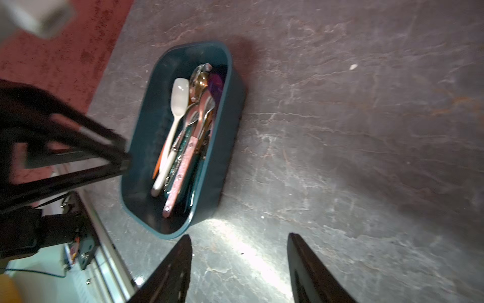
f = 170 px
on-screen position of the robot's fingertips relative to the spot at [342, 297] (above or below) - Above.
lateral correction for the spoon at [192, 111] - 0.076m left.
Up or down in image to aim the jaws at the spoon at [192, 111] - Up.
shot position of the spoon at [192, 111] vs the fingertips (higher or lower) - Higher.
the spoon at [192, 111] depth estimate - 0.271m.
